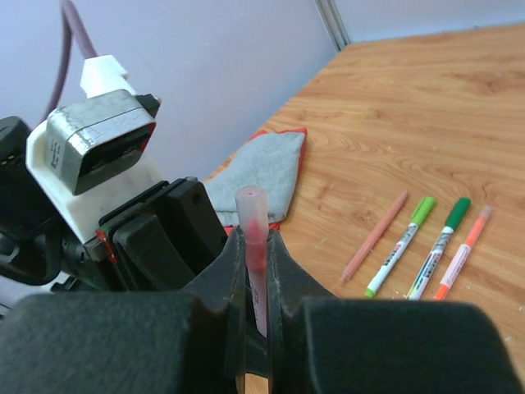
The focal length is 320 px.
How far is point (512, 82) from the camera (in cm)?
43.9
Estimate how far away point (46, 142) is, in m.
0.14
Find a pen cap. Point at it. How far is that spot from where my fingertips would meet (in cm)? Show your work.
Where the fingertips would meet: at (246, 237), depth ≈ 14.9 cm
Pen cap: at (252, 197), depth ≈ 13.2 cm
Ahead = object depth - fingertip depth = 13.2 - 14.9 = -1.7 cm
Right of the fingertips ≈ 0.3 cm
Down from the fingertips ≈ -1.9 cm
Distance = √(ahead² + right² + down²) = √((-1.7)² + 0.3² + (-1.9)²) = 2.6 cm
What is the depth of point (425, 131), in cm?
46.2
